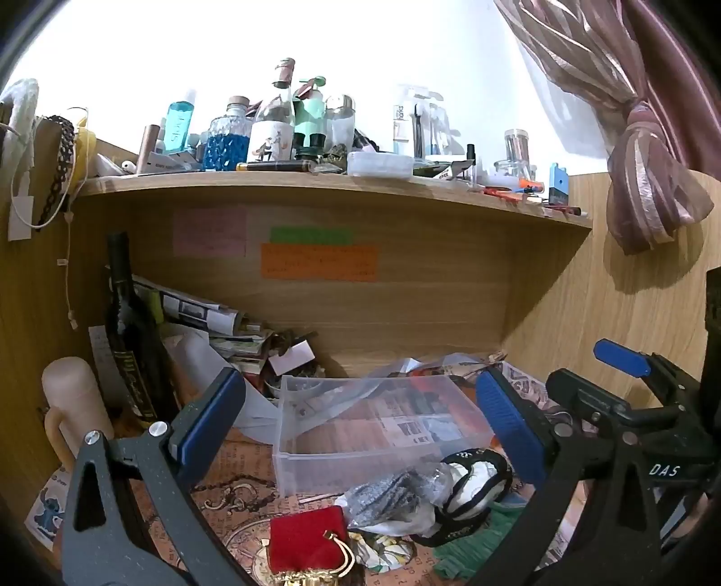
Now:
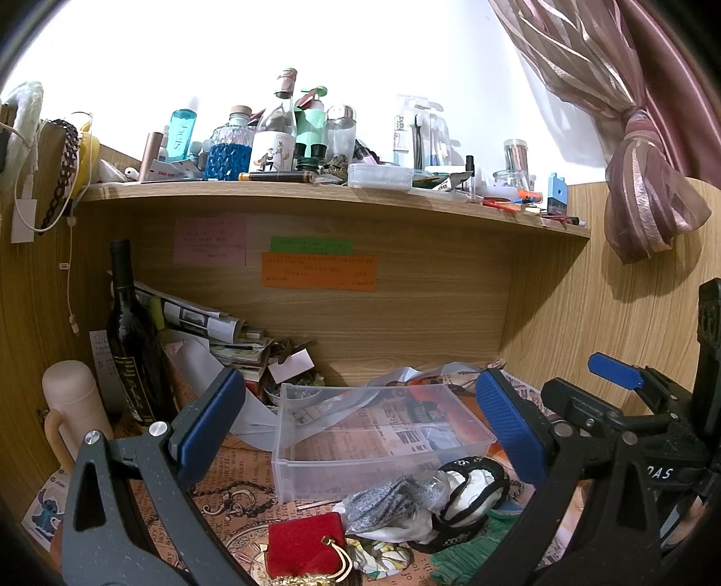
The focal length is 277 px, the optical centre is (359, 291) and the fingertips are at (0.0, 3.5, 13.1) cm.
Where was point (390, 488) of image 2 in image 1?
[392, 481]
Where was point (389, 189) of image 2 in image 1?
[389, 178]
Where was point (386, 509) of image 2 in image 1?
[389, 502]
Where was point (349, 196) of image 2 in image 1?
[349, 185]
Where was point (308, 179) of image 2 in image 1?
[307, 168]
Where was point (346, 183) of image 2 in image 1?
[346, 172]
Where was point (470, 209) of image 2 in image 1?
[472, 198]
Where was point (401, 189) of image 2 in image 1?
[401, 178]
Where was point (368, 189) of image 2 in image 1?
[368, 178]
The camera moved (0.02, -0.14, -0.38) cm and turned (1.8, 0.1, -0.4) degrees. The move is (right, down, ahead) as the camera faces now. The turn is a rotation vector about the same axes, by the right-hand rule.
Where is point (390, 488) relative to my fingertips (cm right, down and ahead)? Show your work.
Match in image 1: (392, 481)
Lens distortion: too large to triangulate
Depth by eye: about 19.5 cm
Right of the camera: about 2.7 cm
Down from the camera: about 17.2 cm
Offset = (right, down, depth) - fingertips = (2.7, 17.2, 19.5) - (0.0, 3.5, 13.1) = (2.7, 13.7, 6.4) cm
Would closing now pinch that exact spot? no
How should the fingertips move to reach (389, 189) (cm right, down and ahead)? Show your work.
Match in image 1: (389, 178)
Lens distortion: small
With the camera's turn undone = (389, 178) rotated by (-1.8, -0.1, 0.4) degrees = (389, 188)
Parallax in y = 188 - 189 = -1 px, too small to triangulate
Depth by eye: about 26.7 cm
Right of the camera: about 3.1 cm
Down from the camera: about -10.3 cm
Offset = (right, down, depth) - fingertips = (3.1, -10.3, 26.7) - (0.0, 3.5, 13.1) = (3.1, -13.8, 13.6) cm
Would closing now pinch that exact spot? no
